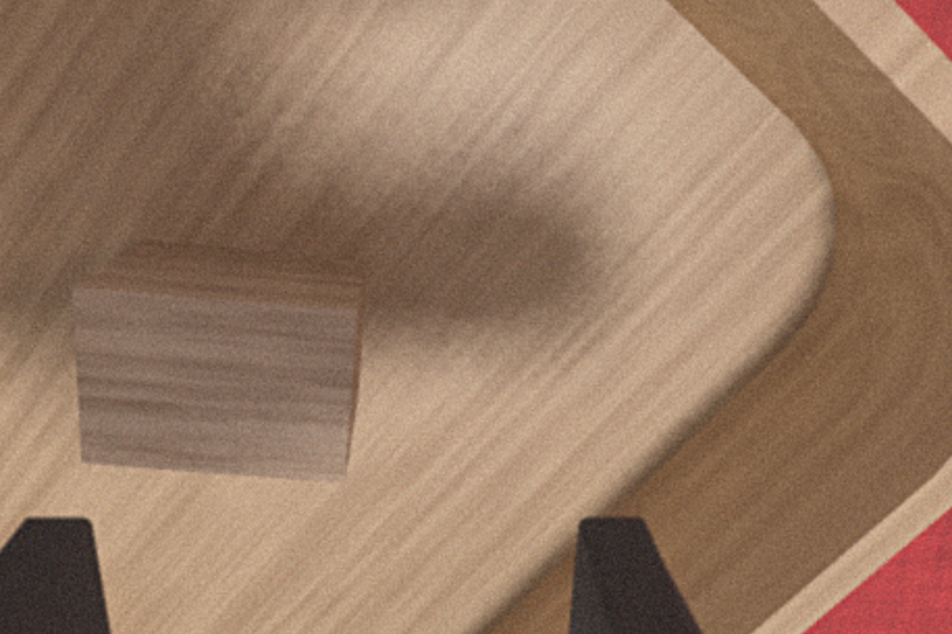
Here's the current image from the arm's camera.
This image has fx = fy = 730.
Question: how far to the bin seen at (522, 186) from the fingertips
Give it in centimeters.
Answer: 10.3 cm.

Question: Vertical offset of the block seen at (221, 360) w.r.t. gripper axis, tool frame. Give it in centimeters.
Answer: 0.4 cm up.

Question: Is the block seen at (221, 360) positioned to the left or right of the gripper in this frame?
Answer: Left.

